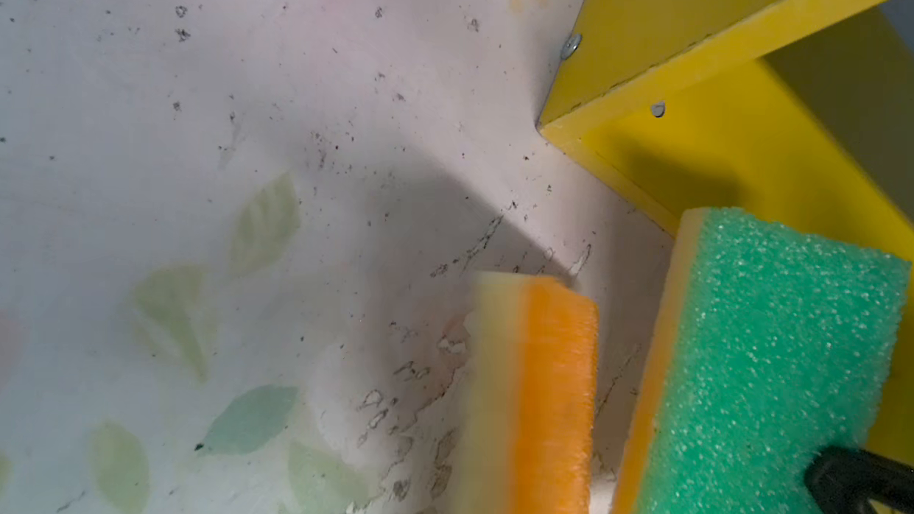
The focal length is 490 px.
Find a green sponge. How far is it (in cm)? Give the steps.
Pixel: (770, 389)
Endpoints: (644, 389), (863, 444)
Apparent size = sqrt((863 - 644)^2 + (444 - 389)^2) = 226 px
Real size ≈ 6.1 cm
Depth = focal length * real size / apparent size = 490 * 6.1 / 226 = 13.2 cm
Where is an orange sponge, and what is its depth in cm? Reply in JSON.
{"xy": [530, 467], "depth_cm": 14.2}
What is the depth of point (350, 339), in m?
0.162
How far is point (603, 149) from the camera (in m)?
0.200
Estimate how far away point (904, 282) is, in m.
0.140
